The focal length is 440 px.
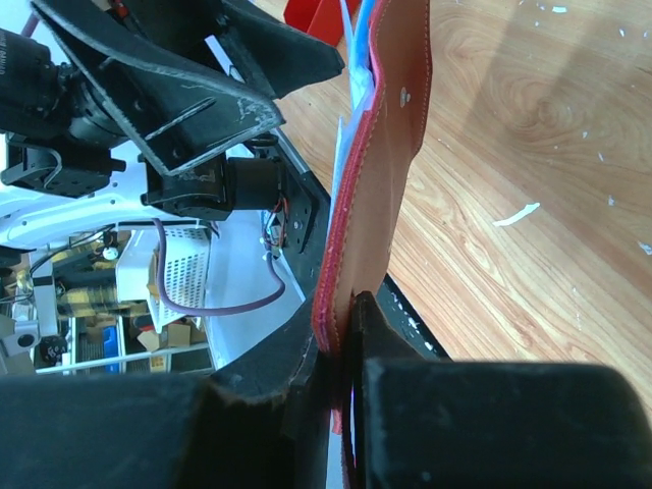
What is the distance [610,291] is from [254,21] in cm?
23.7

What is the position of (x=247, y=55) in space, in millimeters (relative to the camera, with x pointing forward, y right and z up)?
(271, -48, 116)

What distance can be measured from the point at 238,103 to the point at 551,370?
0.670 ft

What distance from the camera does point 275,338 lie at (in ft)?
0.323

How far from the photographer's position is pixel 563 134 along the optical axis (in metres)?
0.209

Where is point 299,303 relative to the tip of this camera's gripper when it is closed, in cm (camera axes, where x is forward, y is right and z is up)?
(38.1, -3.8, -5.3)

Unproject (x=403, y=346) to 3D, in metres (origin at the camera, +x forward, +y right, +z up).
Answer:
(0.092, 0.017, -0.022)

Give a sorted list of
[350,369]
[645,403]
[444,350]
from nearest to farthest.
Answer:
[350,369] < [645,403] < [444,350]

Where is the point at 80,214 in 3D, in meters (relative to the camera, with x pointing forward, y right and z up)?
(0.496, -0.265, 0.033)

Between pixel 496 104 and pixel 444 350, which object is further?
pixel 444 350

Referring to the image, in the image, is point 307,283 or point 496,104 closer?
point 496,104

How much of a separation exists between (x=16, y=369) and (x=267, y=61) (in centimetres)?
82.3

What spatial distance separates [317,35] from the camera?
396 mm

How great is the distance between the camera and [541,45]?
8.58 inches

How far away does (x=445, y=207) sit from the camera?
291 mm

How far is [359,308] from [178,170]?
176 millimetres

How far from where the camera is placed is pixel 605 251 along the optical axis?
193 millimetres

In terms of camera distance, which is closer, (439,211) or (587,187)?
(587,187)

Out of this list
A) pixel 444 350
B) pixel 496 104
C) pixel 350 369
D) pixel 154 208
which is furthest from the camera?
pixel 154 208

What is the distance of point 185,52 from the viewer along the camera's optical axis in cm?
26.5

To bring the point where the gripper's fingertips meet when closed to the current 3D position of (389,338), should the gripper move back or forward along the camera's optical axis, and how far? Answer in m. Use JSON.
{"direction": "back", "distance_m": 0.053}

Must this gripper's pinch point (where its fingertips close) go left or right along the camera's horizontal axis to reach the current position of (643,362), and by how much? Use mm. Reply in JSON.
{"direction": "right", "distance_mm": 133}

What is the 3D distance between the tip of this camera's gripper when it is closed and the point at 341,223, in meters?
0.053

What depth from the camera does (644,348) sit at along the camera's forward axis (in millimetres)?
179

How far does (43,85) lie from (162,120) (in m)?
0.103

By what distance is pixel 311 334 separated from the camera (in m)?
0.100

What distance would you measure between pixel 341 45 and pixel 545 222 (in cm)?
27.5
